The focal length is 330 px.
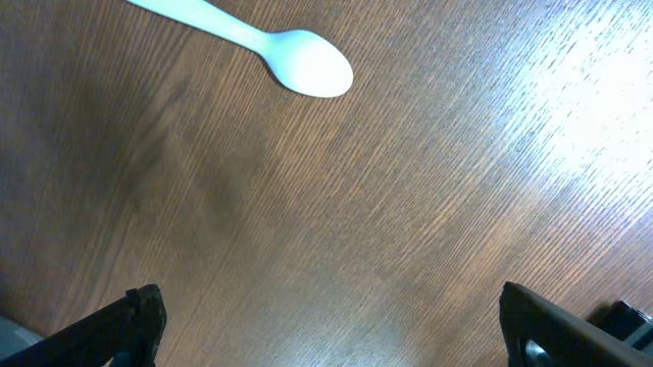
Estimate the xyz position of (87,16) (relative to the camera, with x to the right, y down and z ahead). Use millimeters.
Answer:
(-148, -104, 205)

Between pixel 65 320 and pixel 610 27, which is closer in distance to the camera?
pixel 610 27

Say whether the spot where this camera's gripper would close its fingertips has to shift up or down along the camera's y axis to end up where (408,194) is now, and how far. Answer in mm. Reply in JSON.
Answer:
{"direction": "up", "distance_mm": 27}

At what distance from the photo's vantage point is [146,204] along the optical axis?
23.8 cm

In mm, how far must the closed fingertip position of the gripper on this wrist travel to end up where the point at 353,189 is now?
127

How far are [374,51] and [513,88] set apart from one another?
0.082 metres

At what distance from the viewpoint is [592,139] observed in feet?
0.626

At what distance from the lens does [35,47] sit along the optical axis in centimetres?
21.4

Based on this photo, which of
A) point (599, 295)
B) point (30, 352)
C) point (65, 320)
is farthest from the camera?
point (65, 320)

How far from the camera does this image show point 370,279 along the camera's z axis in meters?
0.234

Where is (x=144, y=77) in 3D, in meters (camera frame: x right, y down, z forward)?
(-0.115, -0.067, 0.212)

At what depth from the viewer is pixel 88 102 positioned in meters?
0.221

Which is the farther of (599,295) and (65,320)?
(65,320)

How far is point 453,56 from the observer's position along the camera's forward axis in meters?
0.187

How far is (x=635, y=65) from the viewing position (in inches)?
6.99

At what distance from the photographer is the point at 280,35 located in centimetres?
19.1

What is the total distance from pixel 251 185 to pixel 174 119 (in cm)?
6.6

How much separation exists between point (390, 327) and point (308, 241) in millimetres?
90

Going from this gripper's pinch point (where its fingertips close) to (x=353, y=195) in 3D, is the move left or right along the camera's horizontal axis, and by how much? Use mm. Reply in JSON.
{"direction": "right", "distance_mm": 20}

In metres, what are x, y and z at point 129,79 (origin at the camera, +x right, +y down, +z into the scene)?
(-0.126, -0.067, 0.213)

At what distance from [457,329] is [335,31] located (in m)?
0.219

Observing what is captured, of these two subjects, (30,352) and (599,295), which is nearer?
(30,352)

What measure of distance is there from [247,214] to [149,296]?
143 millimetres

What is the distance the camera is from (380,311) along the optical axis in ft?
0.791

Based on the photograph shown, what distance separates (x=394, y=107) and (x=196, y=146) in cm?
13.1

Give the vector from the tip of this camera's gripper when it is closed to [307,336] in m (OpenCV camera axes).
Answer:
(-0.012, 0.085, 0.161)

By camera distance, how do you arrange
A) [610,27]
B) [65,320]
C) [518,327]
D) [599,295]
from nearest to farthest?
[518,327] → [610,27] → [599,295] → [65,320]
